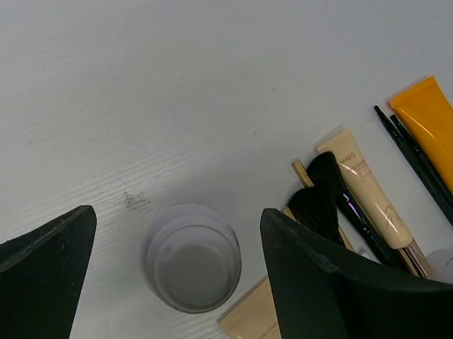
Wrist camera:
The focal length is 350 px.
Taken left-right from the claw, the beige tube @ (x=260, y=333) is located 5.6 centimetres right.
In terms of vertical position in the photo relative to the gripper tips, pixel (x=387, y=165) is further up.
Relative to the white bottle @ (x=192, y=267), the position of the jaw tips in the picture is higher.
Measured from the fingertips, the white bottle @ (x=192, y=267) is 4.3 centimetres away.
